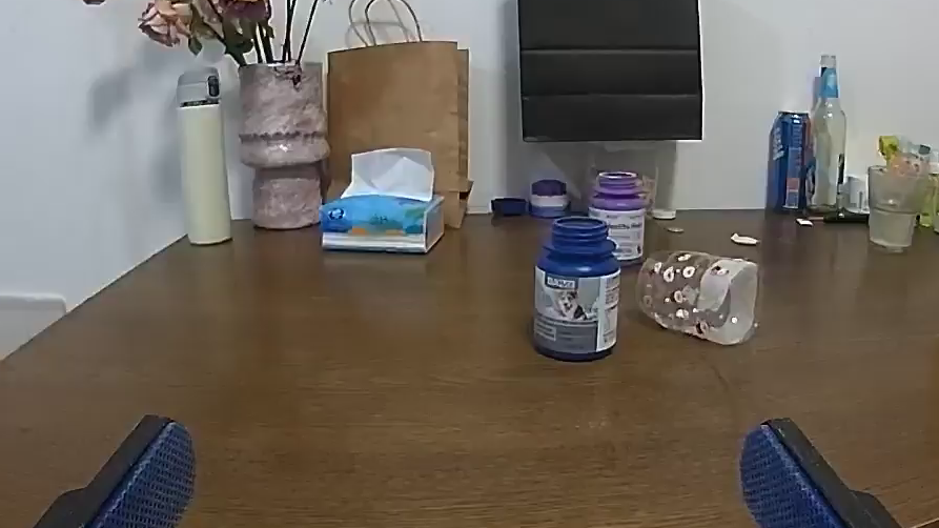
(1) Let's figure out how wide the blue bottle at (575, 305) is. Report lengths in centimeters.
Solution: 6.2 cm
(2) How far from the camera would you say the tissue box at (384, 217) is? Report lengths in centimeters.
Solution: 76.5 cm
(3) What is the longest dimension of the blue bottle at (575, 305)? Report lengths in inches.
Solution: 4.2 in
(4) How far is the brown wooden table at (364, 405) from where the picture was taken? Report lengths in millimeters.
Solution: 411 mm
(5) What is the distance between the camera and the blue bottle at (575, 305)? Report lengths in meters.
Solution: 0.456 m
